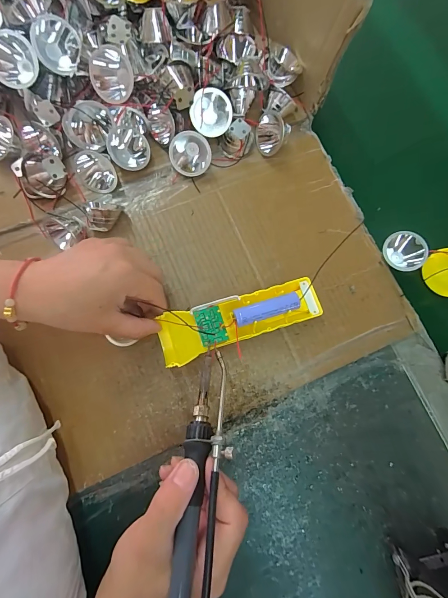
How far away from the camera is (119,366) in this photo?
305mm

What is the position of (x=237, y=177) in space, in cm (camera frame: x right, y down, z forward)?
(1.6, -13.7, 34.8)

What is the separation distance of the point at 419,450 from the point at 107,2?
530mm

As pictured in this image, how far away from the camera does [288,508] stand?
0.938ft

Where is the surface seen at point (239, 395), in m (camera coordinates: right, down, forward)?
(0.015, 0.095, 0.302)

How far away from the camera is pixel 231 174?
0.347 m

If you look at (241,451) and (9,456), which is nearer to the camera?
(9,456)

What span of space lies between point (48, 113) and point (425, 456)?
48.9cm

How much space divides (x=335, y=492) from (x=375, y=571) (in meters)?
0.067

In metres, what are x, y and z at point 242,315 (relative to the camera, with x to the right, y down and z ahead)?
(0.017, 0.015, 0.287)

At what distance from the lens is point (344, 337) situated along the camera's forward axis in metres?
0.312

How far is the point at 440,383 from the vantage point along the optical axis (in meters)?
0.303

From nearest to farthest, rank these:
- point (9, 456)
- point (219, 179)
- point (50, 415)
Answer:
point (9, 456) < point (50, 415) < point (219, 179)

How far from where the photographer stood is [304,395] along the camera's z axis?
306mm

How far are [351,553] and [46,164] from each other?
45.5 centimetres

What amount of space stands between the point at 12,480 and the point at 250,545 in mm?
208

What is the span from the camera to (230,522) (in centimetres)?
19.7

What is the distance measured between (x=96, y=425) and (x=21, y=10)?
39.7 cm

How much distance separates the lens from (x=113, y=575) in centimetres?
20.4

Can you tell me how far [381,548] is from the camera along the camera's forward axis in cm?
27.3

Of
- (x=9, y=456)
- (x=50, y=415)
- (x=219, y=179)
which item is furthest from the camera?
(x=219, y=179)

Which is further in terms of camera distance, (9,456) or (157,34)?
(157,34)

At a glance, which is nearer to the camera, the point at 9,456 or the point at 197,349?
the point at 9,456
